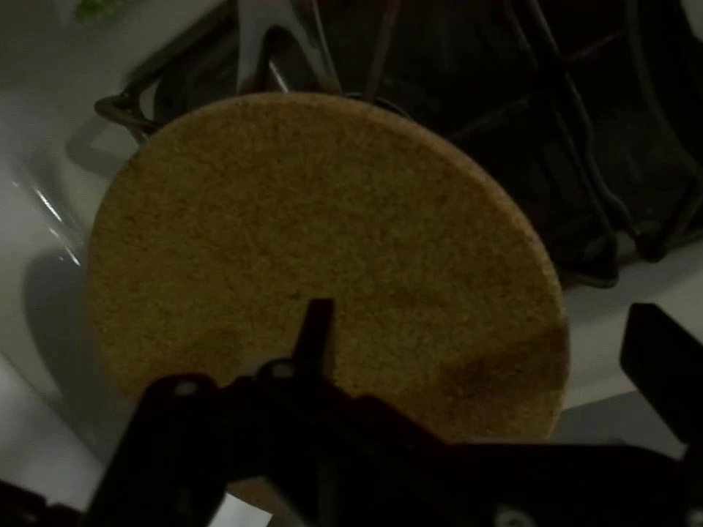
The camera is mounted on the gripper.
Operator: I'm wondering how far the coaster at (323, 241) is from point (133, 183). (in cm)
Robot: It's about 7.0 centimetres.
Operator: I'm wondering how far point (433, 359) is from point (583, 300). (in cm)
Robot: It's about 14.1 centimetres.
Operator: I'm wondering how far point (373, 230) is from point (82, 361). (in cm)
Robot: It's about 24.7 centimetres.
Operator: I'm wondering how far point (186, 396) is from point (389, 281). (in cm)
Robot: It's about 8.7 centimetres.
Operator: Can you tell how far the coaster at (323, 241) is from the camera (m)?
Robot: About 0.179 metres from the camera.
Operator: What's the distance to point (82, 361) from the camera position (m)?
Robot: Approximately 0.336 metres.
